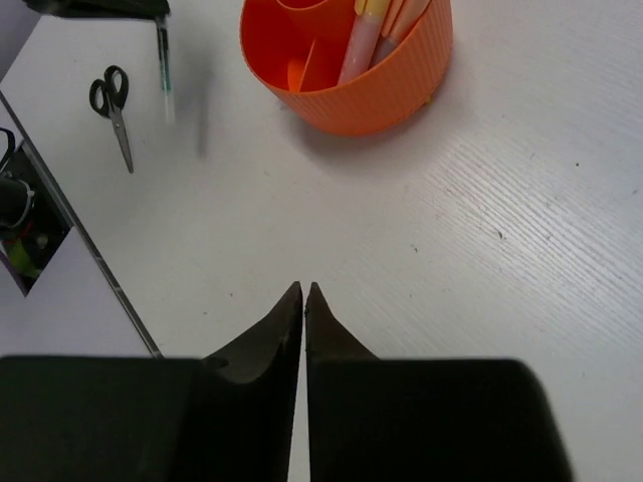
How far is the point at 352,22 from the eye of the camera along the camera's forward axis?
25.4 cm

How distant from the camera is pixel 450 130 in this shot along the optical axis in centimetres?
31.1

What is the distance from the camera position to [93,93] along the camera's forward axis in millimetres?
521

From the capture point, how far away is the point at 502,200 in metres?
0.286

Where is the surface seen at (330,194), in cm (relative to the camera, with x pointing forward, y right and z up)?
(34.8, 0.7, 4.6)

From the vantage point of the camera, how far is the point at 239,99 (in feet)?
1.357

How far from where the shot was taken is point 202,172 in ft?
1.371

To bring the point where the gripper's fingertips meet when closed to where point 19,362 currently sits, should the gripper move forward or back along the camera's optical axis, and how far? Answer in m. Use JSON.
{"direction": "back", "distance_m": 0.116}

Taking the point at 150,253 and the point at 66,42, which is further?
the point at 66,42

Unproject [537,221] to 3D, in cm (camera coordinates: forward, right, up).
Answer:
(27.4, 15.1, 1.8)

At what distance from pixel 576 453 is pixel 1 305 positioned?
2.198ft

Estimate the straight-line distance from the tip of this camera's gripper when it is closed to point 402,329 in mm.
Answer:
172

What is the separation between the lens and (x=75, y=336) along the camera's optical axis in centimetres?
45.7

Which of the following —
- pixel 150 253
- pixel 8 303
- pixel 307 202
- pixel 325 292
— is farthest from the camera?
pixel 8 303

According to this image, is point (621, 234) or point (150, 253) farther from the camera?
point (150, 253)

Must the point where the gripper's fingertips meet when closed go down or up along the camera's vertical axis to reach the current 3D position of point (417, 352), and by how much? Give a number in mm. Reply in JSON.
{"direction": "down", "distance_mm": 63}

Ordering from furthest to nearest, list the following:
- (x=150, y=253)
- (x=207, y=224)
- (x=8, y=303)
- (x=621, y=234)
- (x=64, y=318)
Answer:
(x=8, y=303)
(x=64, y=318)
(x=150, y=253)
(x=207, y=224)
(x=621, y=234)

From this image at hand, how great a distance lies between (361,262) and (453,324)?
0.284 feet

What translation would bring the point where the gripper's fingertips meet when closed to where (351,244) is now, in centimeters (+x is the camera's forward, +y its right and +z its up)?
(18.2, 3.1, 1.9)

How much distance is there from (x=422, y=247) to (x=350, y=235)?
62 mm

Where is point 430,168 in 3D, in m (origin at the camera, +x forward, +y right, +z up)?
(0.313, 0.087, 0.063)

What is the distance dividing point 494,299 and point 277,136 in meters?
0.244

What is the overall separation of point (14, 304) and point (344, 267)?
0.477m

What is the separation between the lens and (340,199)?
1.124ft

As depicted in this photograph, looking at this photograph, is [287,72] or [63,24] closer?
[287,72]

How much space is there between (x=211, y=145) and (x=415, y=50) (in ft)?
0.815

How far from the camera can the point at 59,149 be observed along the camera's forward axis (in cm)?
54.4
